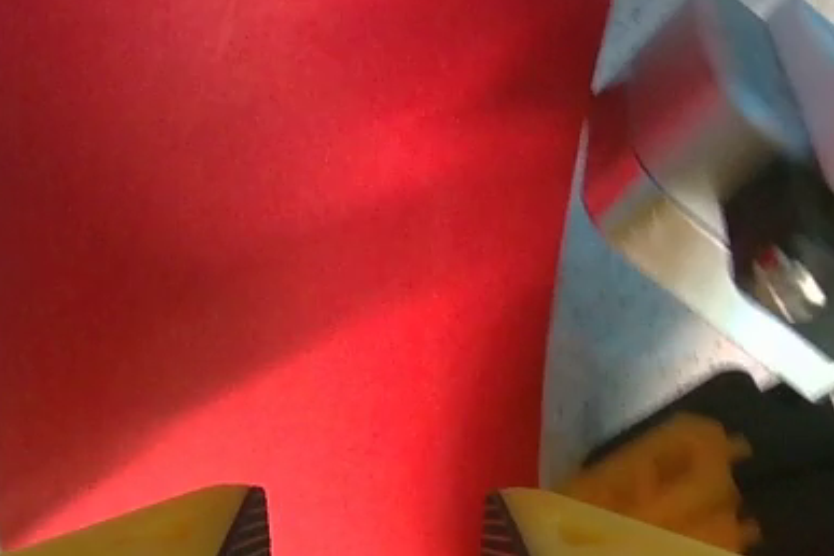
**State the distance between the gripper fingertips and the metal bracket @ (712, 167). [millimetres]**
approximately 53 millimetres

